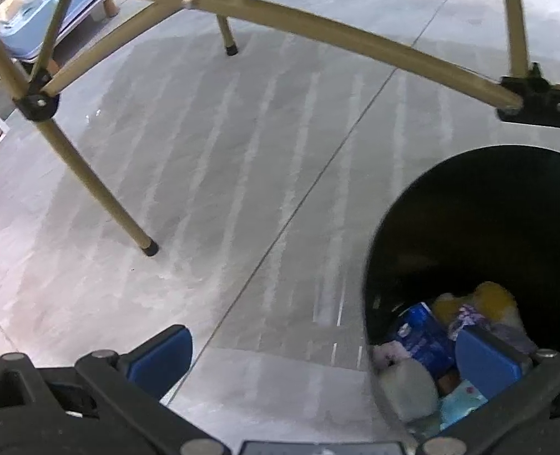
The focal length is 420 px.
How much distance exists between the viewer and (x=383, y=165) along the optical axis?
0.59m

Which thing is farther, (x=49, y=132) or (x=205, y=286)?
(x=205, y=286)

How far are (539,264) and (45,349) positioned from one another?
663 mm

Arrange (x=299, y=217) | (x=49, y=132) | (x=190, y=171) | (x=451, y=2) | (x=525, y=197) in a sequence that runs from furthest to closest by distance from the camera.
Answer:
(x=451, y=2)
(x=190, y=171)
(x=299, y=217)
(x=49, y=132)
(x=525, y=197)

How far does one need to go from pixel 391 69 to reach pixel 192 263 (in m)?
0.47

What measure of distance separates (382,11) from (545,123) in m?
0.67

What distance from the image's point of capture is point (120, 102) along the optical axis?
2.521ft

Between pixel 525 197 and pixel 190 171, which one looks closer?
pixel 525 197

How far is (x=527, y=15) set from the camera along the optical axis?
2.340ft

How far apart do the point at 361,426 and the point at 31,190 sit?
2.330 feet

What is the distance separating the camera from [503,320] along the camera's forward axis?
37.3 centimetres

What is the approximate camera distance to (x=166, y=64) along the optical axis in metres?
0.80

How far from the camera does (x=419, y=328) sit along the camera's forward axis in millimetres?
412

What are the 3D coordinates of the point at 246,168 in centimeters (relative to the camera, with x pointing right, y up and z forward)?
(-5.2, 9.0, 62.8)

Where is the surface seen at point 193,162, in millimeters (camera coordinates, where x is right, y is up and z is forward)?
(-139, 103, 653)

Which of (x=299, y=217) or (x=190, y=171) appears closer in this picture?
(x=299, y=217)

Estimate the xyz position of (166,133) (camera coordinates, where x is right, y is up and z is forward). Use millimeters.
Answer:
(-200, 163, 698)

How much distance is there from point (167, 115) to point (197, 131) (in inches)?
3.37

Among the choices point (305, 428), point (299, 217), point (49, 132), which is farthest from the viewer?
point (299, 217)

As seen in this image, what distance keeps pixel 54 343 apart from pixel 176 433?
0.60 m

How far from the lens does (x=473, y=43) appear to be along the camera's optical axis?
684mm

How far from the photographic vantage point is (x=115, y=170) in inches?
26.89

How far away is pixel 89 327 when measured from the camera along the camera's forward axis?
0.55 metres
